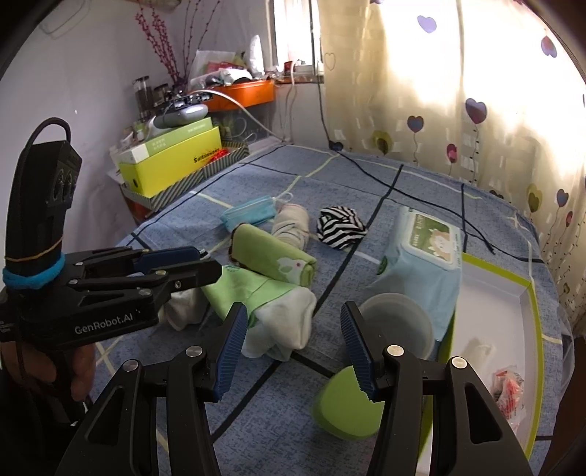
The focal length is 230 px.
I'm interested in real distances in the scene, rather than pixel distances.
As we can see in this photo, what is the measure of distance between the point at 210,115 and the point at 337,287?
64.7 centimetres

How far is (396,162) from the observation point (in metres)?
0.493

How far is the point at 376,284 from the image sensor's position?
0.206 meters

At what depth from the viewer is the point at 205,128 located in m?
0.511

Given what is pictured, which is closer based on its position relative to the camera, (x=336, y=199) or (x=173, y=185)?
(x=336, y=199)

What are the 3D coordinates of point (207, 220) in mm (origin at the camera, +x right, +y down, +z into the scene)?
(-144, -49, 363)

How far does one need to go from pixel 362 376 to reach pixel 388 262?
0.161 m

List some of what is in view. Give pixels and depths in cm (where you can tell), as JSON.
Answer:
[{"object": "wipes pack", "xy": [424, 252], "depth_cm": 19.1}, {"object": "white tray", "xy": [490, 311]}, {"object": "round tub", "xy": [399, 322], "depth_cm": 15.8}, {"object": "green lid", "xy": [344, 406], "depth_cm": 11.4}]

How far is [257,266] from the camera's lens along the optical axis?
0.245m

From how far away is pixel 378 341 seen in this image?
0.271ft

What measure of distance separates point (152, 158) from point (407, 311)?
554mm

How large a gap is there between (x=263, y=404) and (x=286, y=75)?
0.811m

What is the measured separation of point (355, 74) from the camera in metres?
0.393

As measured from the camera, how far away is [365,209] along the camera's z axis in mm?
359

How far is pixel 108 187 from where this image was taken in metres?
0.799

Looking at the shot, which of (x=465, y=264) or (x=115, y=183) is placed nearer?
(x=465, y=264)

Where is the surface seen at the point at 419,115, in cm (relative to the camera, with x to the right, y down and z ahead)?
(30.2, -31.9, 40.4)
